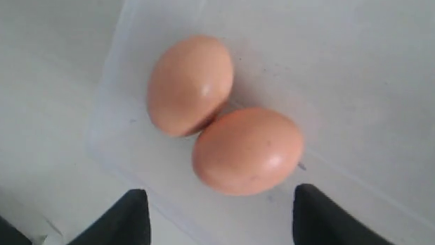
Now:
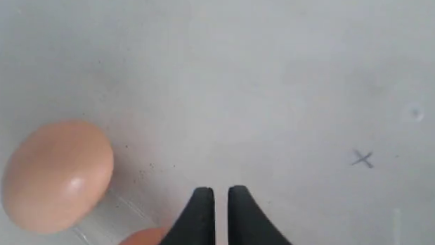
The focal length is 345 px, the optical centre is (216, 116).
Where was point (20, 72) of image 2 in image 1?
[135, 5]
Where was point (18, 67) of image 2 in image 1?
[133, 0]
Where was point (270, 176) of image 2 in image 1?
[376, 58]
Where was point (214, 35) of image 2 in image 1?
out of view
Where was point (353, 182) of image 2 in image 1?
out of view
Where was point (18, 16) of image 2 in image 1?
out of view
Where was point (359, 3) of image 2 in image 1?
out of view
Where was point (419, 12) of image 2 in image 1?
out of view
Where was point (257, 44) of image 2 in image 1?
out of view
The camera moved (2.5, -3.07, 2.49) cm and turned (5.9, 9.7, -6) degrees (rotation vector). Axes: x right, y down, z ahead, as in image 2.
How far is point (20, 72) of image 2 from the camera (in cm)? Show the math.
In image 1: (135, 5)
Lens distortion: small
Corrected for the turn = (135, 5) rotated by (-5.9, -9.7, 6) degrees = (84, 27)
Shift in x = 84 − 20 = 64 px
Pixels from centre = 84 − 216 = -132 px
Depth = (focal length × move right − pixels from centre × move ahead) / shift = (345 × 2.5 − (-132) × 2.49) / 64 = (862.5 − (-328.68)) / 64 = 1191.18 / 64 = 18.6 cm
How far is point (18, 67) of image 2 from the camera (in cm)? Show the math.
In image 1: (133, 0)
Lens distortion: small
Corrected for the turn = (133, 0) rotated by (-5.9, -9.7, 6) degrees = (83, 22)
Shift in x = 83 − 18 = 65 px
Pixels from centre = 83 − 216 = -133 px
Depth = (focal length × move right − pixels from centre × move ahead) / shift = (345 × 2.5 − (-133) × 2.49) / 65 = (862.5 − (-331.17)) / 65 = 1193.67 / 65 = 18.4 cm
